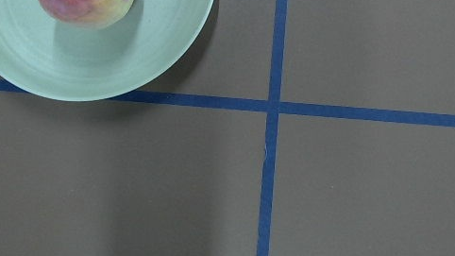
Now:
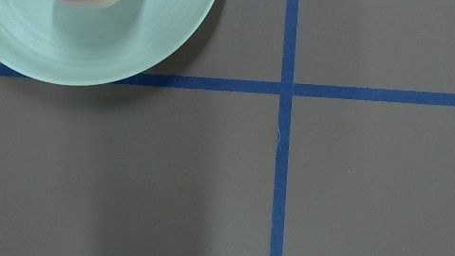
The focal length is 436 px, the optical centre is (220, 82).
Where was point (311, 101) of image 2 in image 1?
[297, 119]
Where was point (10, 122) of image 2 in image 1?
[12, 135]
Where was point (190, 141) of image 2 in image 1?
[180, 155]
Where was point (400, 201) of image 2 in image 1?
[382, 217]
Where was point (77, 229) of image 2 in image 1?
[72, 238]
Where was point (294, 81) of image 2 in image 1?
[281, 100]
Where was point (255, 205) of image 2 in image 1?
[242, 218]
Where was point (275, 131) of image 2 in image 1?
[262, 147]
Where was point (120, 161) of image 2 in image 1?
[114, 173]
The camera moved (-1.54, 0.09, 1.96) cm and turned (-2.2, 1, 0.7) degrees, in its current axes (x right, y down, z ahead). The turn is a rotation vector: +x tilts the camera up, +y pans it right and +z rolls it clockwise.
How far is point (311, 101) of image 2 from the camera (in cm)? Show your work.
Match in image 1: (297, 119)
Lens distortion: small
With the camera's turn undone = (297, 119) rotated by (2.2, -1, -0.7) degrees = (289, 101)
Shift in x = 289 - 311 = -22 px
Pixels from centre = 289 - 220 = 69 px
Depth = (focal length * move right - pixels from centre * move ahead) / shift = (436 * (-1.54) - 69 * 1.96) / (-22) = (-671.44 - 135.24) / (-22) = -806.68 / (-22) = 36.7 cm
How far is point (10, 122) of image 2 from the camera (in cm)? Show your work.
Match in image 1: (12, 135)
Lens distortion: small
With the camera's turn undone = (12, 135) rotated by (2.2, -1, -0.7) degrees = (4, 121)
Shift in x = 4 - 10 = -6 px, too small to triangulate
Estimated depth: about 36.8 cm
